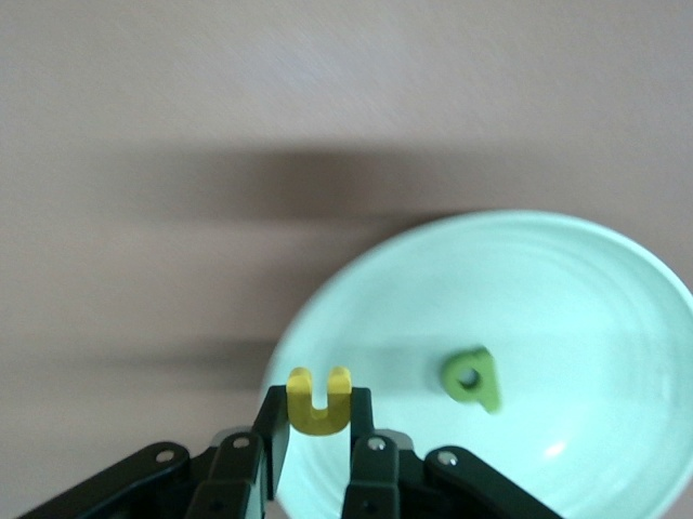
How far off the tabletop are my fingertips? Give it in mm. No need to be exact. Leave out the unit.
37

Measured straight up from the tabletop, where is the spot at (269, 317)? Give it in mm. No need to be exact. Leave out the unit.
0

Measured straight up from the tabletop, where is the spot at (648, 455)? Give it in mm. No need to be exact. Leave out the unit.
15

